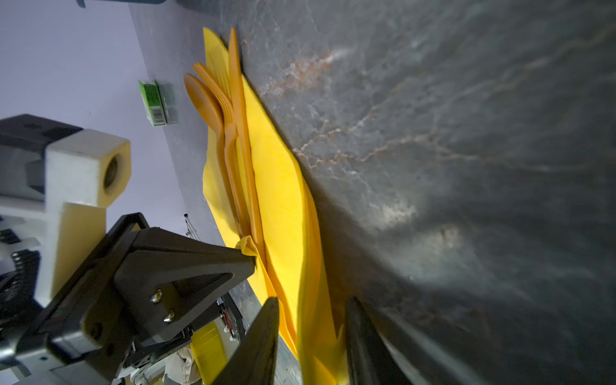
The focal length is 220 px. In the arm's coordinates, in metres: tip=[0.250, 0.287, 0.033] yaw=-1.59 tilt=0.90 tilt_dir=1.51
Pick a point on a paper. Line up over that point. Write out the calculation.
Paper: at (283, 200)
Where the gripper would land: (309, 308)
Gap right in the image: about -0.042 m
Gap up in the image: about 0.028 m
Image right, in the arm's axes = (cos(yaw), sin(yaw)) = (cos(-1.59), sin(-1.59)) = (-0.019, -1.000)
Image up, in the arm's axes = (-sin(yaw), cos(yaw)) = (1.000, -0.019)
Move = gap right * image right + gap up * image up = -0.042 * (-0.019, -1.000) + 0.028 * (1.000, -0.019) = (0.029, 0.041) m
New position = tip + move = (0.250, 0.287) + (0.029, 0.041) = (0.279, 0.328) m
Length of the move = sqrt(0.029^2 + 0.041^2) = 0.050 m
Lined up before moving (within 0.02 m)? 0.050 >= 0.02, so no
